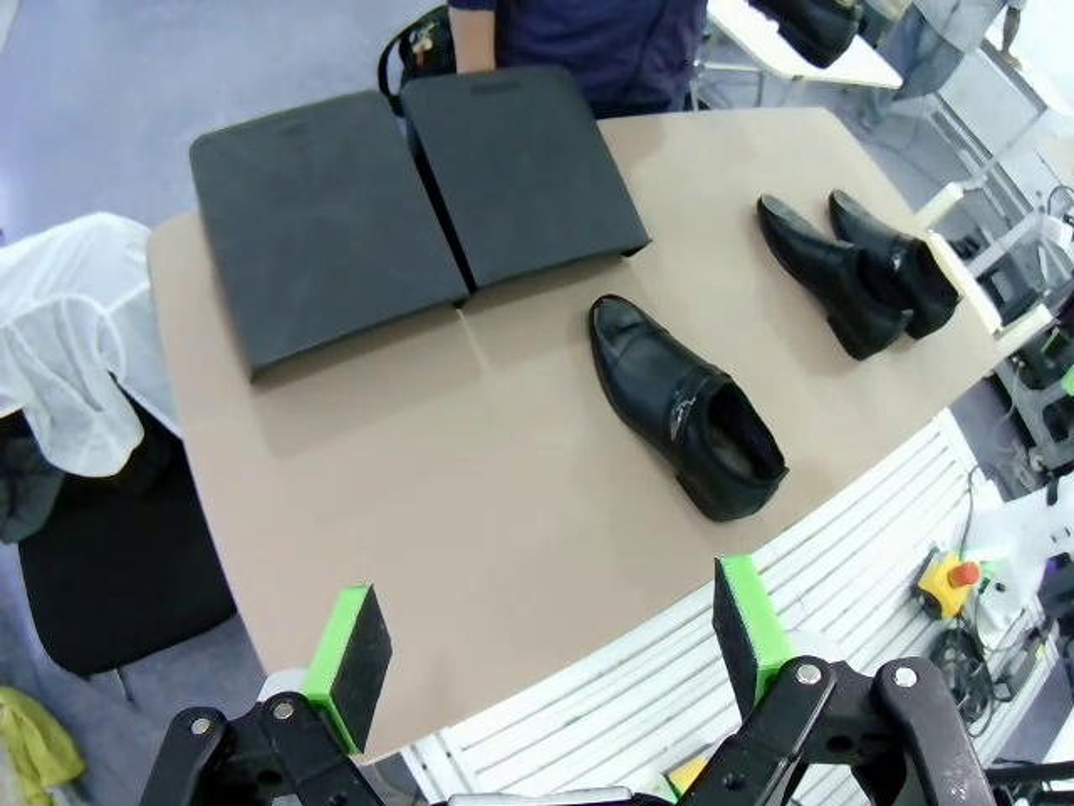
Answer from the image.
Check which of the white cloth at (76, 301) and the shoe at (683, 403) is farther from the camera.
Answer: Looks like the white cloth.
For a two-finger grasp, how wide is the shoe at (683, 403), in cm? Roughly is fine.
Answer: Just about 10 centimetres.
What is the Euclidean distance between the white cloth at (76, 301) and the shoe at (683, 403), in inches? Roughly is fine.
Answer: The distance is about 33 inches.
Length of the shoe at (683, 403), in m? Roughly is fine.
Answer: My estimate is 0.27 metres.
